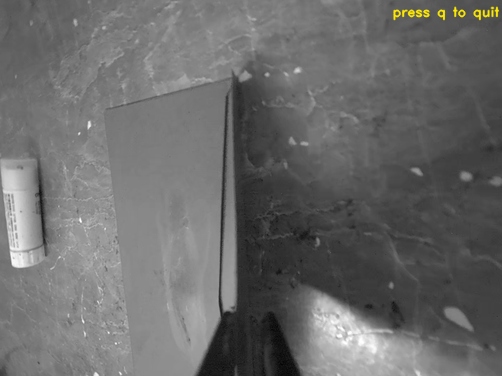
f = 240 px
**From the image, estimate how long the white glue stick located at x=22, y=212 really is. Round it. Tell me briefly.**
Around 10 cm, longest side.

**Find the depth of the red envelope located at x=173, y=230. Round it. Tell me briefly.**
Depth: 15 cm.

